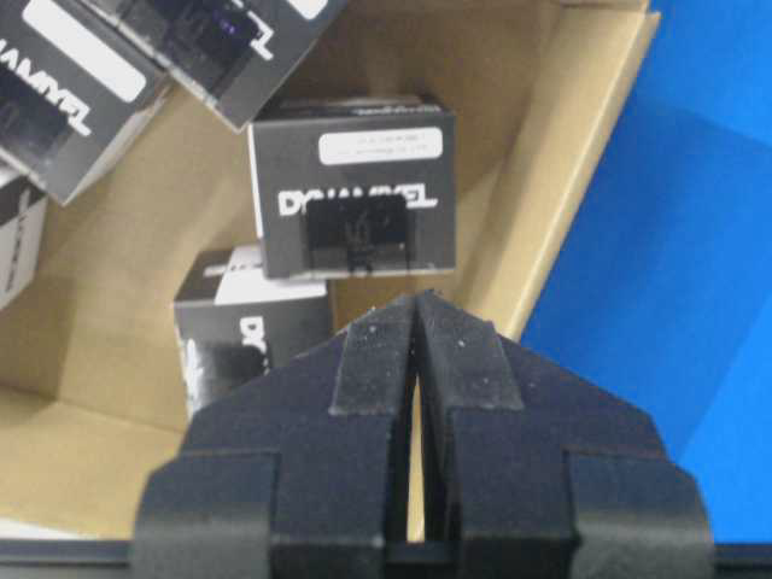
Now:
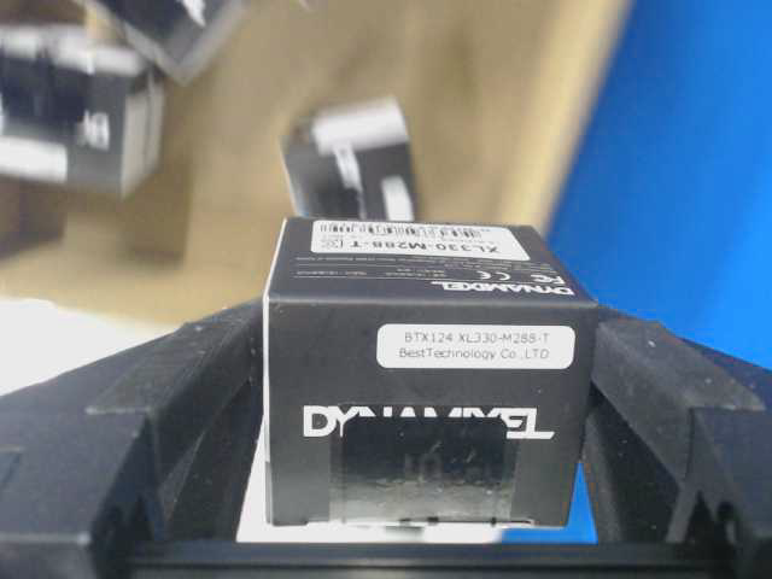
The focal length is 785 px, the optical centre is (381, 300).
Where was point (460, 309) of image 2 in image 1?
moved
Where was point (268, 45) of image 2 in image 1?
[180, 164]
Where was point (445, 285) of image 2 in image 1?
moved
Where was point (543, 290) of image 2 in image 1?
moved
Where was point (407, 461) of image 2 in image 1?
moved
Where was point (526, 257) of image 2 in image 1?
moved
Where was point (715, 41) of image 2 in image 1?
[699, 217]
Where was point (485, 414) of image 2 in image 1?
moved
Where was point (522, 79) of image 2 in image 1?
[478, 234]
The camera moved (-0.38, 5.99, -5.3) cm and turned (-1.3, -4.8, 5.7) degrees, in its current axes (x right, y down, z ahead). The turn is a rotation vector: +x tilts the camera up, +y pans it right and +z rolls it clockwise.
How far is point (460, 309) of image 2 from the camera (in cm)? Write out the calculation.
Same point in image 1: it moved, so can't triangulate
Depth ≈ 12.3 cm
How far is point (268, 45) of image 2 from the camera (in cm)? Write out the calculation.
Same point in image 1: (180, 164)
Lens distortion: small
With the camera's turn undone = (180, 164) rotated by (1.3, 4.8, -5.7) degrees = (235, 165)
Parallax in y = 165 - 45 = 120 px
Pixels from centre = 165 - 300 = -135 px
Depth = (focal length · move down - pixels from centre · move ahead) / parallax = (785 · 5.99 - (-135) · (-5.3)) / 120 = (4702.15 - 715.5) / 120 = 3986.65 / 120 = 33.2 cm
